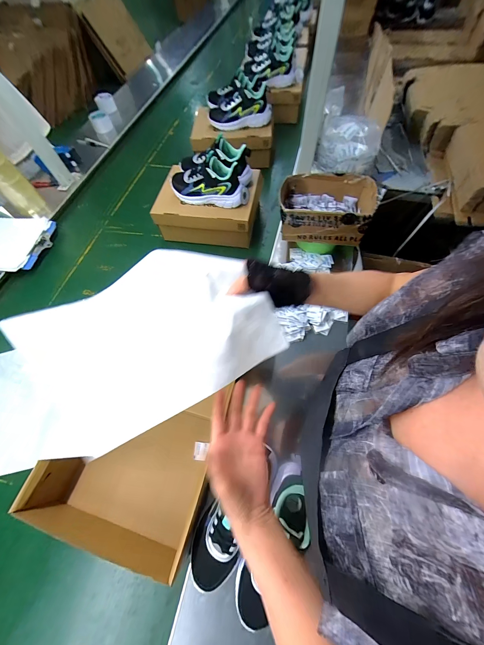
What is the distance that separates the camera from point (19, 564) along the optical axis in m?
0.454

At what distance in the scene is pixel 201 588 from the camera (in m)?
0.375

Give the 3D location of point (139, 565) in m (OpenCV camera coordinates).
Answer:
(-0.159, 0.376, 0.371)

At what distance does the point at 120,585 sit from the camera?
16.99 inches

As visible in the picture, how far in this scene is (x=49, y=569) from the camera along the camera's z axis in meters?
0.448

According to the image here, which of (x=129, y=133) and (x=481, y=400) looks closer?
(x=481, y=400)

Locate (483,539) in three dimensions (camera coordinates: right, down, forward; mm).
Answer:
(102, 91, 101)

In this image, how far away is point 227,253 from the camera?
822 mm

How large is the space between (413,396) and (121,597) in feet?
1.986

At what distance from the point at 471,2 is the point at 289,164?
6.052 feet

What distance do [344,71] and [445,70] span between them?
0.902 meters

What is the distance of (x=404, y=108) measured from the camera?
107.7 centimetres

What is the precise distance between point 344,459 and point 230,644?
41.2 centimetres

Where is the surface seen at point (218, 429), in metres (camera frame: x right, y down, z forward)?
(-0.031, 0.139, 0.311)

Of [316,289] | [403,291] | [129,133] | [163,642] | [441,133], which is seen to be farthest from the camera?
[129,133]

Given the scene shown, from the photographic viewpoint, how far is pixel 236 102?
34.46 inches

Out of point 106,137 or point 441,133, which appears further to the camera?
point 106,137

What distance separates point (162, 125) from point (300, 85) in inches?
26.19

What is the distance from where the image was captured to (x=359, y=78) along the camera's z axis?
180.7 cm

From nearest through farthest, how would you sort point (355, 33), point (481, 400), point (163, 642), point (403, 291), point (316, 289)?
1. point (481, 400)
2. point (403, 291)
3. point (316, 289)
4. point (163, 642)
5. point (355, 33)

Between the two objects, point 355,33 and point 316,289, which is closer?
point 316,289

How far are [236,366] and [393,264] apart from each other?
0.852m

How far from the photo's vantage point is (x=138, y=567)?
0.365 m
